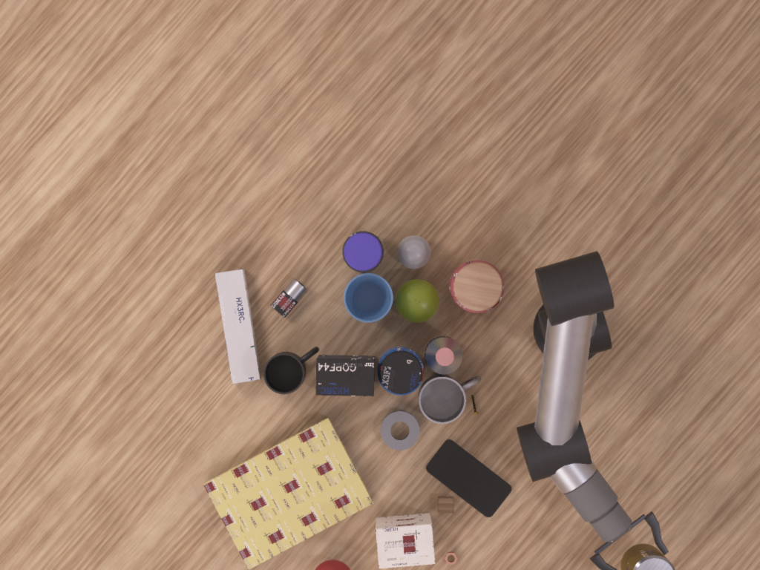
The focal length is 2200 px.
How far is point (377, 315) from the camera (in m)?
3.691
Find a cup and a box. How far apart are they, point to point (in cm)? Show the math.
Cup: at (368, 297), depth ≈ 374.3 cm
Box: at (404, 540), depth ≈ 358.0 cm
Offset across the image ≈ 39.9 cm
Depth offset = 374.3 - 358.0 = 16.3 cm
Straight-line distance = √(offset across the image² + depth offset²) = √(39.9² + 16.3²) = 43.1 cm
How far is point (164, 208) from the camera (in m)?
3.747
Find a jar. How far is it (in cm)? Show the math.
Position in the image: (363, 251)
Opposite edges: (342, 251), (383, 251)
Size in pixels = 383 - 342 = 41 px
Physical size ≈ 6.7 cm
Depth = focal length · physical size / size in pixels = 2200 · 6.7 / 41 = 359.5 cm
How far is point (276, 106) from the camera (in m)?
3.747
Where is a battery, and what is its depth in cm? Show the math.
Position in the image: (289, 297)
Opposite edges: (277, 311), (301, 284)
Size in pixels = √((301 - 277)² + (311 - 284)²) = 36 px
Physical size ≈ 6.0 cm
Depth = focal length · physical size / size in pixels = 2200 · 6.0 / 36 = 366.7 cm
